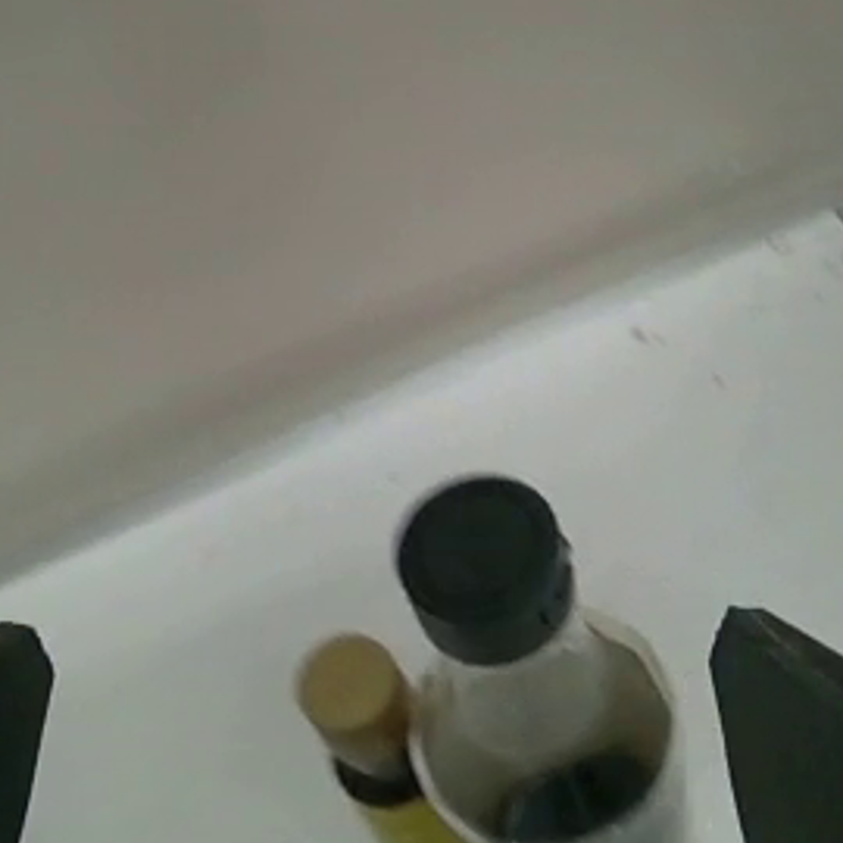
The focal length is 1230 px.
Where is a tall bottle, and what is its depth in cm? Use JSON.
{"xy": [547, 763], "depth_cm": 27.3}
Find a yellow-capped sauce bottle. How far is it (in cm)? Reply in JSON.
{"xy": [354, 691], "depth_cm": 32.6}
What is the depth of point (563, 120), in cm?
51.3
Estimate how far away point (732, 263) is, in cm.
57.7
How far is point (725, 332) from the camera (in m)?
0.556
